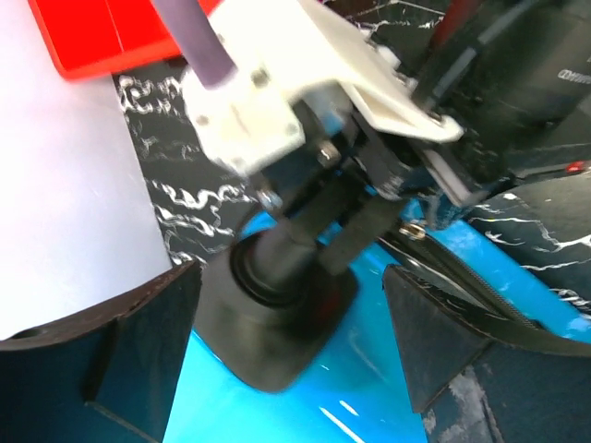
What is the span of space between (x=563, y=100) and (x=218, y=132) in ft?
0.348

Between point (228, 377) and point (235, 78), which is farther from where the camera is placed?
point (228, 377)

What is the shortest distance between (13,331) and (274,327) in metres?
0.377

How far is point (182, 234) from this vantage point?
0.517 meters

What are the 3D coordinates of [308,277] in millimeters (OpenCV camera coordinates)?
(6, 26, 177)

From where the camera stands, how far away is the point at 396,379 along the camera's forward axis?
17.9 centimetres

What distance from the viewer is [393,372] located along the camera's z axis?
0.181 meters

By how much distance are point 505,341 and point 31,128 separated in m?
0.465

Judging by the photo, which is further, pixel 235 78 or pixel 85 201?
pixel 85 201

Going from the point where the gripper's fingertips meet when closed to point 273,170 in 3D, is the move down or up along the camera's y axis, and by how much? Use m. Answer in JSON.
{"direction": "up", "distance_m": 0.034}

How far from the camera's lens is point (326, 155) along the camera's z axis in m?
0.101

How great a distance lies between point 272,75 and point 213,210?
387 mm

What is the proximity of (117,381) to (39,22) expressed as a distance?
420 mm

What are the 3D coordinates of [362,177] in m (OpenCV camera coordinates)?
(0.027, -0.019, 0.148)

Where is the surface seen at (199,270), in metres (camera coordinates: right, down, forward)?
(-0.041, 0.019, 0.152)

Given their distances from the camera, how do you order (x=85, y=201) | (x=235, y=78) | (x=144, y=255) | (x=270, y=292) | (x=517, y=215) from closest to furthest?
(x=235, y=78)
(x=270, y=292)
(x=517, y=215)
(x=85, y=201)
(x=144, y=255)

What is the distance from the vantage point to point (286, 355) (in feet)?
0.560

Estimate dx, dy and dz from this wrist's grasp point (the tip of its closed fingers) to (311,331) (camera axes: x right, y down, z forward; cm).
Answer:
(0.9, 3.3, 2.7)

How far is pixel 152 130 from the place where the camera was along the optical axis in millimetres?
451

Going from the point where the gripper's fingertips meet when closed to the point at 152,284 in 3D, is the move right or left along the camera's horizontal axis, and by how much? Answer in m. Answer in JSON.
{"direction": "left", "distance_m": 0.043}

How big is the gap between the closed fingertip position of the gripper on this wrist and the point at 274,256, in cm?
1.2

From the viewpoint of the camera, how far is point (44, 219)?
40.3 centimetres

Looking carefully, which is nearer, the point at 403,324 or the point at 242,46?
the point at 242,46

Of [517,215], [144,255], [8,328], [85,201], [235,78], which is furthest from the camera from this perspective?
[144,255]

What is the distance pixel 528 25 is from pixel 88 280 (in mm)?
502

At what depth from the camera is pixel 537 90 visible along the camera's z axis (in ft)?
0.356

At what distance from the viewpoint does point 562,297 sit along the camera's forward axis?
299 millimetres
